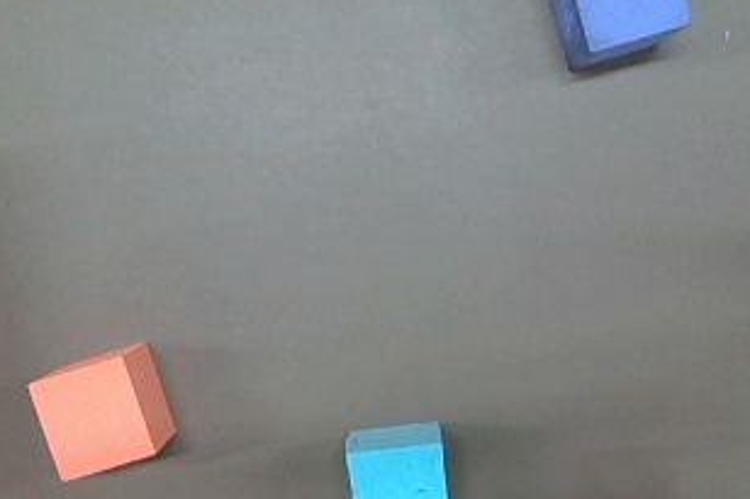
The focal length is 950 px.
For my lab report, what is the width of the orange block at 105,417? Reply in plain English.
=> Measured across, the orange block at 105,417 comes to 7.4cm.
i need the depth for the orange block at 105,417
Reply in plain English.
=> In this image, the depth of the orange block at 105,417 is roughly 55.5cm.
